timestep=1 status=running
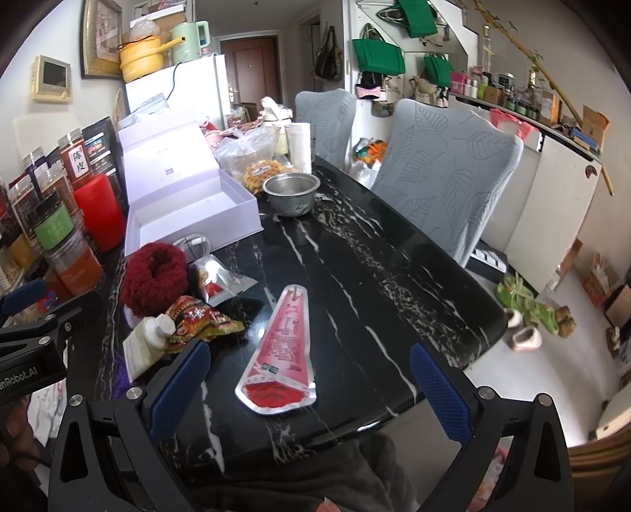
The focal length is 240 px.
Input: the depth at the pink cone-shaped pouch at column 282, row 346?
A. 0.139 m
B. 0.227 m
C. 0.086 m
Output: B
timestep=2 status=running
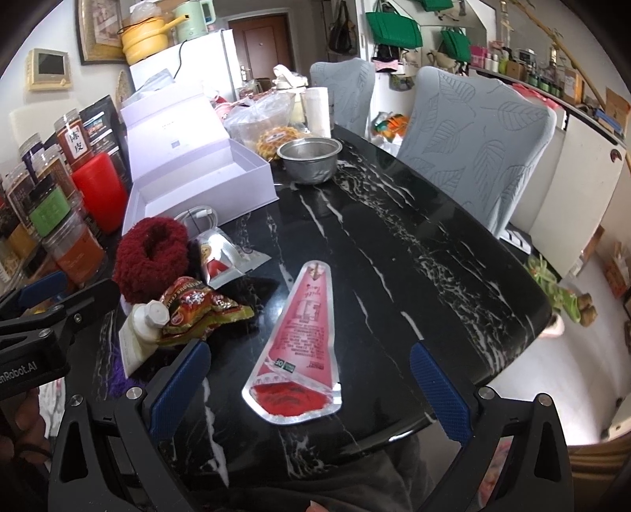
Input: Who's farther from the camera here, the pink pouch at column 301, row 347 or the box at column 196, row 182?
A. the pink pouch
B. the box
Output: B
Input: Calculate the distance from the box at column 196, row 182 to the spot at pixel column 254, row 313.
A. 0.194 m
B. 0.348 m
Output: B
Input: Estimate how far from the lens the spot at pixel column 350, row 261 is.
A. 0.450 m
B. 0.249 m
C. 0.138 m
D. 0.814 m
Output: B
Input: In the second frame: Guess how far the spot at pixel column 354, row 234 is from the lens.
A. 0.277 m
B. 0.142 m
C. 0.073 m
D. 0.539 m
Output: A
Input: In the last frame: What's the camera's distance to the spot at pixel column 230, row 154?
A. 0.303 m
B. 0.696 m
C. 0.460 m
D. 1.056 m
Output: C
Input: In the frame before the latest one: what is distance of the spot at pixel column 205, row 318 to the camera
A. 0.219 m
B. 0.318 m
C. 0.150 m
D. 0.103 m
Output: A
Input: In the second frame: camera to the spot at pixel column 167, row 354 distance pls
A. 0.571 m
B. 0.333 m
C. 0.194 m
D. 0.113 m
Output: C
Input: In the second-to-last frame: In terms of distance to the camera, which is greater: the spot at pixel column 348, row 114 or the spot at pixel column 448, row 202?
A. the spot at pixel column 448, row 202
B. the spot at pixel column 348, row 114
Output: B
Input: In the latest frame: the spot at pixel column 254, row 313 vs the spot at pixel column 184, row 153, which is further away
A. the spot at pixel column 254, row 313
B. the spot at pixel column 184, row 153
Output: B
